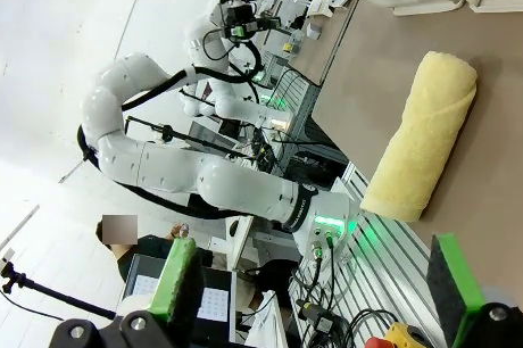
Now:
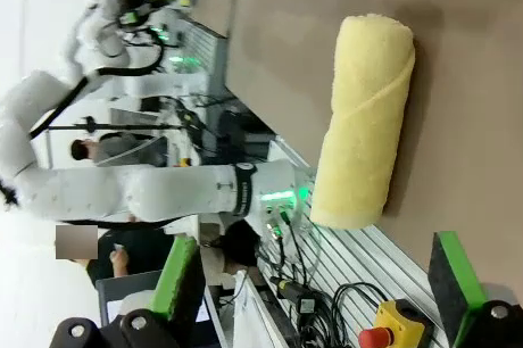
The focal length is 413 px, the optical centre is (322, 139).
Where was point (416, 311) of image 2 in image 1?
[424, 338]
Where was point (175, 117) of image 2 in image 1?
[250, 148]
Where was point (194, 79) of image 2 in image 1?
[280, 115]
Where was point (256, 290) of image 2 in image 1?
[279, 309]
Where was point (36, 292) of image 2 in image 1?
[62, 263]
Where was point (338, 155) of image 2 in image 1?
[397, 153]
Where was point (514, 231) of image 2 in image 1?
[522, 228]
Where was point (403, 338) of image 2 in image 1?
out of view
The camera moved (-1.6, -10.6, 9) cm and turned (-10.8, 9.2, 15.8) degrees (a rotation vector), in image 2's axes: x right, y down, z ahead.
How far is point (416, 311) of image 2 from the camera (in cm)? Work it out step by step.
Match in image 1: (424, 338)
Lens distortion: too large to triangulate
Estimated depth ≈ 59.7 cm
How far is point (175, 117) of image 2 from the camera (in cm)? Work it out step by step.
Match in image 1: (250, 148)
Lens distortion: too large to triangulate
Estimated depth ≈ 251.5 cm
